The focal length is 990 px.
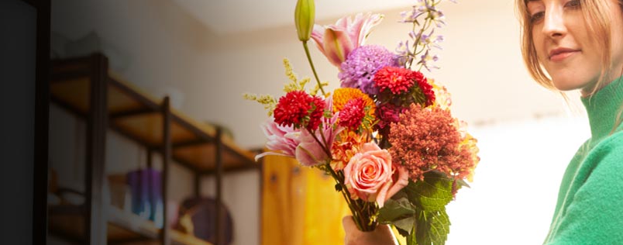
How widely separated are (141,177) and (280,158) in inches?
31.2

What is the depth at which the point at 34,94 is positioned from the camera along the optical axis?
1361mm

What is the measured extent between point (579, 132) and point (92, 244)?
59.3 inches

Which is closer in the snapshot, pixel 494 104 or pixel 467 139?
pixel 467 139

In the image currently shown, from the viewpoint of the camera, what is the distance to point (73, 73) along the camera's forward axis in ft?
8.45

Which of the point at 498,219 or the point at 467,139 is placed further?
the point at 498,219

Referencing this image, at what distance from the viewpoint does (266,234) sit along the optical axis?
3.62 m

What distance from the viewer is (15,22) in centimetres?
132

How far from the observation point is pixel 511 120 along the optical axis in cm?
330

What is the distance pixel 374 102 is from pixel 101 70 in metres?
1.52

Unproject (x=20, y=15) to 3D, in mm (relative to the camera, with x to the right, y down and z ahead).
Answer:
(-395, -146, 1327)

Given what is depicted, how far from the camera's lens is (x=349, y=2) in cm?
312

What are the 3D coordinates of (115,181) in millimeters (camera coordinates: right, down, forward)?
(-572, 171, 2869)

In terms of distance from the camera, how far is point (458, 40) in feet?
10.6

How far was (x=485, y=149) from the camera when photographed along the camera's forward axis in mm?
3310

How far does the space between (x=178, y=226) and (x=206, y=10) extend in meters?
0.71

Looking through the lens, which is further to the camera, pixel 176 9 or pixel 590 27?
pixel 176 9

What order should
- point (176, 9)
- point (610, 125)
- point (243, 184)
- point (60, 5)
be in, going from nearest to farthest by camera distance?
point (610, 125) → point (60, 5) → point (176, 9) → point (243, 184)

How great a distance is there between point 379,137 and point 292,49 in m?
2.21

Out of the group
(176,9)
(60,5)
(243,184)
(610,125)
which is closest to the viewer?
(610,125)

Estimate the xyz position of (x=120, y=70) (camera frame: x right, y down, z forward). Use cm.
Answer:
(-53, -14, 274)

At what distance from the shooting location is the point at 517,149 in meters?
3.27

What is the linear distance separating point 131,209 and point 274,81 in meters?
0.83
